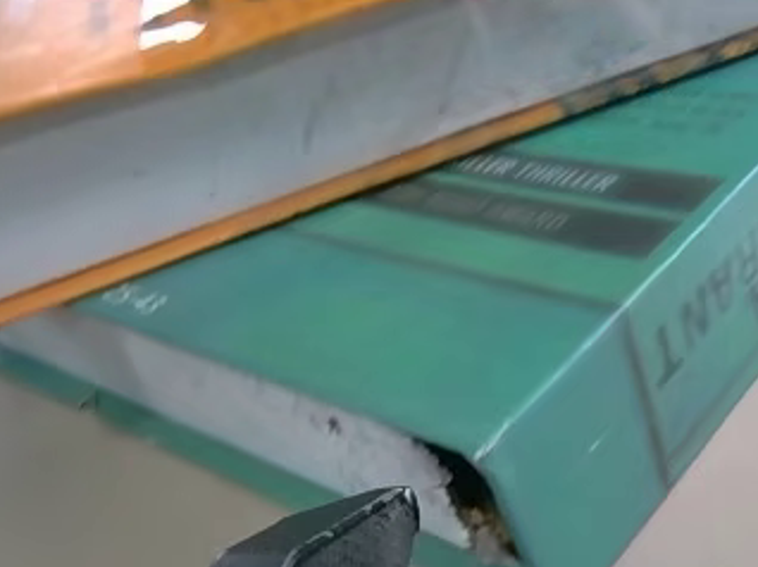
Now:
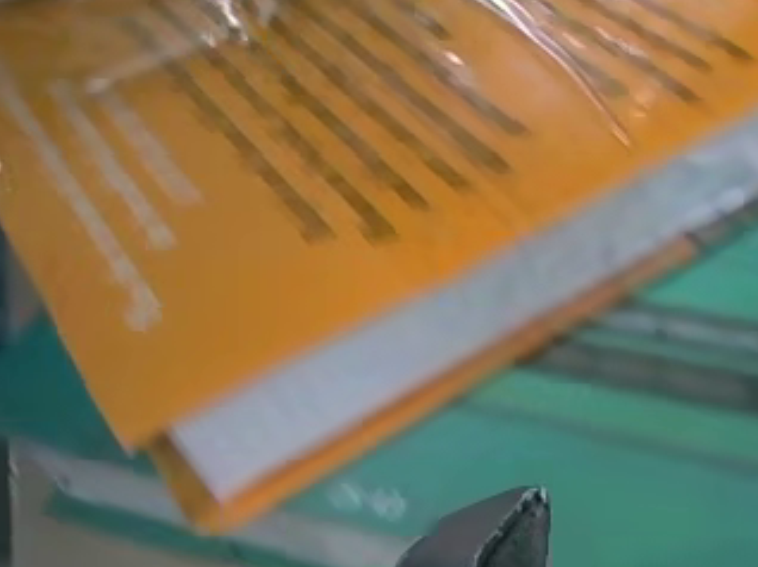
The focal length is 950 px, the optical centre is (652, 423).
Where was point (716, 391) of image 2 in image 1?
moved
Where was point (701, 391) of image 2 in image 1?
moved
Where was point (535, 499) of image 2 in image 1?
on the gripper
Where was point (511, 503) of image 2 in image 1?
on the gripper
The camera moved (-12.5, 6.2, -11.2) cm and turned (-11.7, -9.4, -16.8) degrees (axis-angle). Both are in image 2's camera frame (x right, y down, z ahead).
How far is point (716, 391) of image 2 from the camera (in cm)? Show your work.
Same point in image 1: it moved, so can't triangulate
Depth ≈ 17.8 cm
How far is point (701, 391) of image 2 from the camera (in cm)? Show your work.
Same point in image 1: it moved, so can't triangulate
Depth ≈ 17.8 cm
